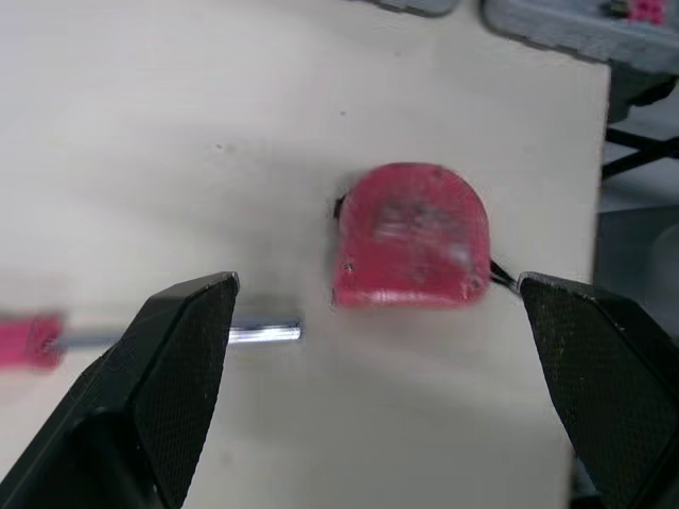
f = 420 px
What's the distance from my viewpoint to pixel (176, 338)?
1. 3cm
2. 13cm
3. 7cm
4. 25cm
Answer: 3
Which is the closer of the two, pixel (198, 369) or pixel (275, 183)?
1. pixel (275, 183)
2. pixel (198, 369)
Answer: 2
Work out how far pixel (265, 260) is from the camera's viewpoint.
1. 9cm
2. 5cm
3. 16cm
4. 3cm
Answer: 3
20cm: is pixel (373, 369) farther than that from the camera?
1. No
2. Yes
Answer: 1
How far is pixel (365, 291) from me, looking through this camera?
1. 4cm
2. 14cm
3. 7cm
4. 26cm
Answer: 2
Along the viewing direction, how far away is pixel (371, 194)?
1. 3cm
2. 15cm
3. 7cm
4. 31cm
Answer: 2
